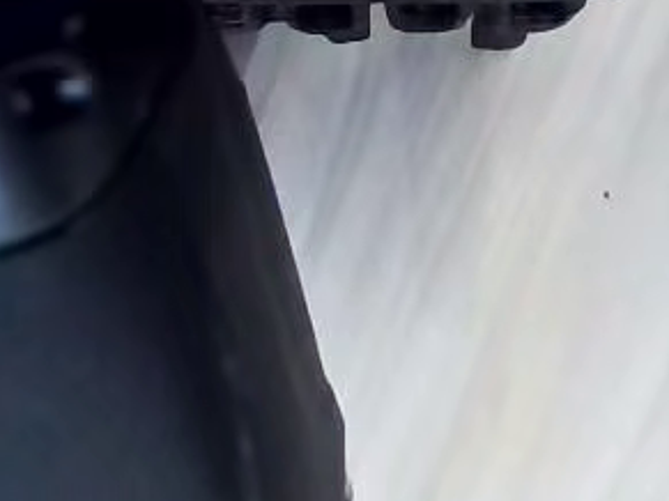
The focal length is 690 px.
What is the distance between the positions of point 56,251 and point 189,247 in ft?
0.03

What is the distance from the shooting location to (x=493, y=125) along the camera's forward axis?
19.8 centimetres

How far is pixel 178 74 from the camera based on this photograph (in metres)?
0.05

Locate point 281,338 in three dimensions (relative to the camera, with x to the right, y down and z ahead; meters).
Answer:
(-0.005, 0.008, 0.066)

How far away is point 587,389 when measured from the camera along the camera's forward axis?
0.563ft

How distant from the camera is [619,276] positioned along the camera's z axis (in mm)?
167

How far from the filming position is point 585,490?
6.76 inches

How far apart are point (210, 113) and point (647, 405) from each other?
0.14 metres

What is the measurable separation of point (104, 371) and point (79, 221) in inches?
0.42

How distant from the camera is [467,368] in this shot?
0.654 ft

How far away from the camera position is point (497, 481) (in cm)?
19.1

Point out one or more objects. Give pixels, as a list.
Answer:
- pale shelf board (637, 295)

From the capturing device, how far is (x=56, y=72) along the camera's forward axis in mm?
43

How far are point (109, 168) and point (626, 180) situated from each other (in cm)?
15.0

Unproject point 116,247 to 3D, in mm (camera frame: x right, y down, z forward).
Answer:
(-15, 0, 47)
